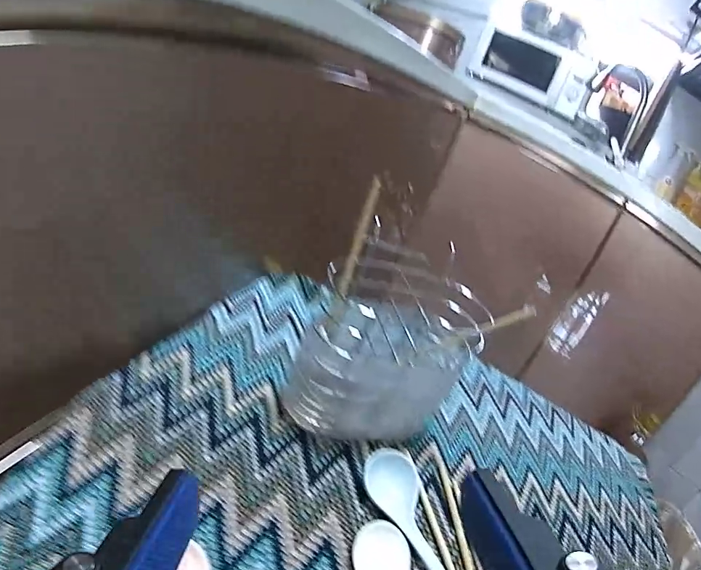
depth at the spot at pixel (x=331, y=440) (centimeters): 36.0
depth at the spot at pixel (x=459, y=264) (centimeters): 116.5
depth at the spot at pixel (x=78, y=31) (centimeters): 18.2
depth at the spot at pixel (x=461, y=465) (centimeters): 39.0
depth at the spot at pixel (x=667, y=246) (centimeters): 89.9
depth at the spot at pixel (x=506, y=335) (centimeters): 115.8
